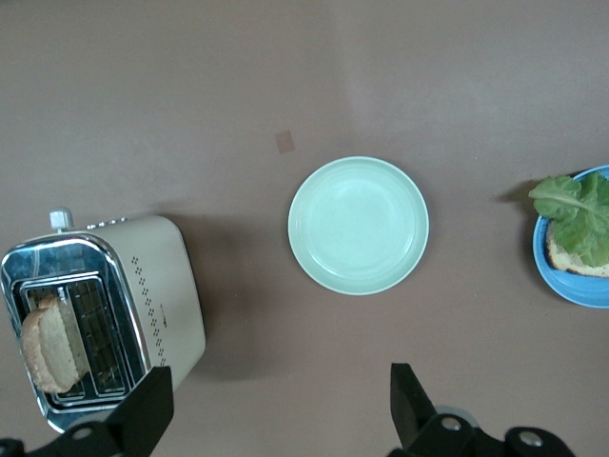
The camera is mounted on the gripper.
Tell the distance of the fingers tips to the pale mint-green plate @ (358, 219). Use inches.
15.6 inches.

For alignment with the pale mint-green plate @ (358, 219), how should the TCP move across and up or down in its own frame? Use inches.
3.3 inches right and 1.9 inches up.

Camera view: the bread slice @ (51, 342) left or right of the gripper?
Left.

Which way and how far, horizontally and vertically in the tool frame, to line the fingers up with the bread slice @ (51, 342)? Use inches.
10.5 inches left and 3.0 inches down.

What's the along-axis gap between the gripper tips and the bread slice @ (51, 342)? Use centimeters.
22.5 centimeters.

